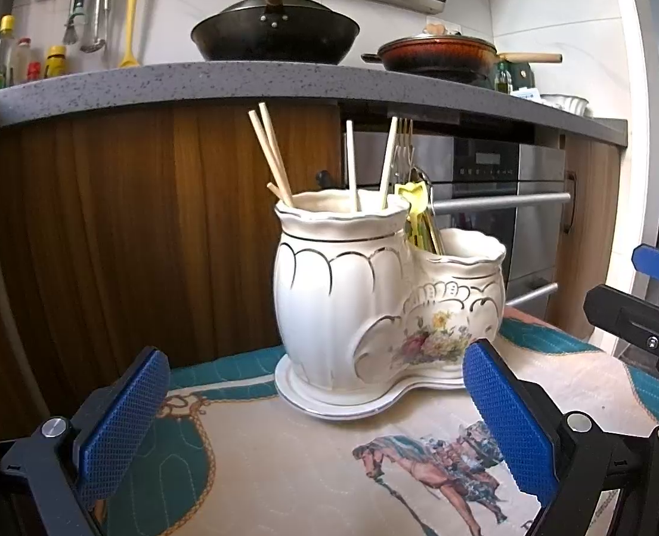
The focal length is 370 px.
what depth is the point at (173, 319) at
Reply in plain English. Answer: Looks like 43.6 centimeters.
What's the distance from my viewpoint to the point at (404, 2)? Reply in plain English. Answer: Close to 95.8 centimeters.
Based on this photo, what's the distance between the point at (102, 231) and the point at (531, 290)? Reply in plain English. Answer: 83.8 centimeters or so.
